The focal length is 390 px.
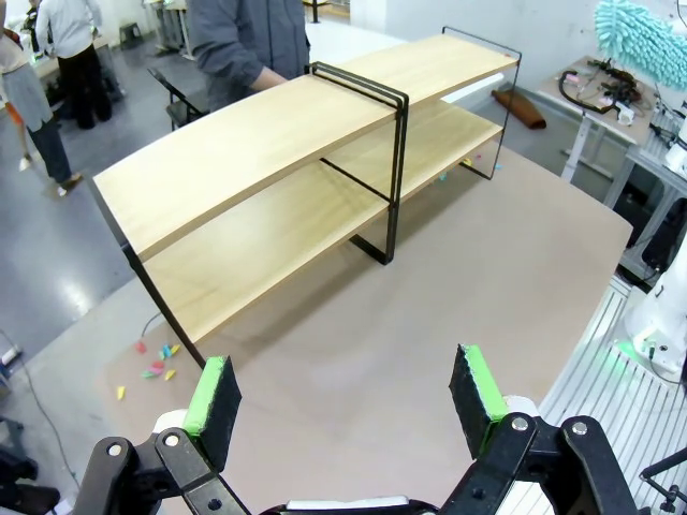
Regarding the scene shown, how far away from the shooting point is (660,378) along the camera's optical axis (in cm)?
70.9

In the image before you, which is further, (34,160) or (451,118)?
(34,160)

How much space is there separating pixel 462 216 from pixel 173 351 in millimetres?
681

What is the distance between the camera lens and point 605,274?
2.481ft

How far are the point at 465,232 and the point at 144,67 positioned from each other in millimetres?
4408

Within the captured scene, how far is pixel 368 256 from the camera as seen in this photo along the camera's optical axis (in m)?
0.795

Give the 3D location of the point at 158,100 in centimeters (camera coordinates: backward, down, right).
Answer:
(-301.8, -146.2, -166.1)

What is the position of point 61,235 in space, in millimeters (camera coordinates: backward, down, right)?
(-1979, -172, -1753)

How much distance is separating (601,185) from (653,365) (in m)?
2.196

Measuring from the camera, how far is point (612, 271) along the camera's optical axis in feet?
2.491

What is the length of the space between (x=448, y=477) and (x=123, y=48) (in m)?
5.566

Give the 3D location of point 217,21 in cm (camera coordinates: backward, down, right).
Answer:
(-79.0, -58.9, -30.8)

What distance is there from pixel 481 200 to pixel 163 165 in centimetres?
73.2

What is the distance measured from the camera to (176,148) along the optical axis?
1.556 ft

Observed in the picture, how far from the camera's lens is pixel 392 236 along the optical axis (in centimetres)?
71.4

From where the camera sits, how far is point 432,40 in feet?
2.498

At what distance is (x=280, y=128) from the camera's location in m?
0.493

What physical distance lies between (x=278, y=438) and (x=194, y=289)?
26.3 centimetres

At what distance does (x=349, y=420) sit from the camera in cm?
58.2

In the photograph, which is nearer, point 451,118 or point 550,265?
point 550,265

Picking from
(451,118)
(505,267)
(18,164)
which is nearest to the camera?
(505,267)

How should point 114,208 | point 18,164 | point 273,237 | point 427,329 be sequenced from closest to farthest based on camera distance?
1. point 114,208
2. point 273,237
3. point 427,329
4. point 18,164

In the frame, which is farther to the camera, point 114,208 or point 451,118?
point 451,118
